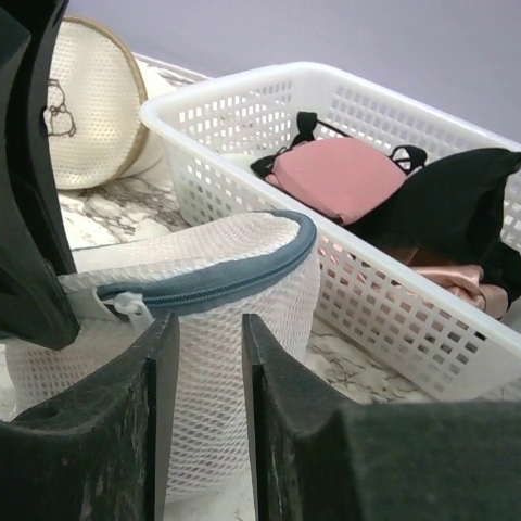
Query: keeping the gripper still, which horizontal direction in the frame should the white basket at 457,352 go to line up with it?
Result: left
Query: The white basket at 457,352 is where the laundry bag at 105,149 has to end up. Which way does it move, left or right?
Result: right
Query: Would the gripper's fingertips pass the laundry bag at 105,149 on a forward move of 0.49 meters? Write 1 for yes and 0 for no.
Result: 1
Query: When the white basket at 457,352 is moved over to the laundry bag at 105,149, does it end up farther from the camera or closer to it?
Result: farther
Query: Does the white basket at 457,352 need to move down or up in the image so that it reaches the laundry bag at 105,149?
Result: up
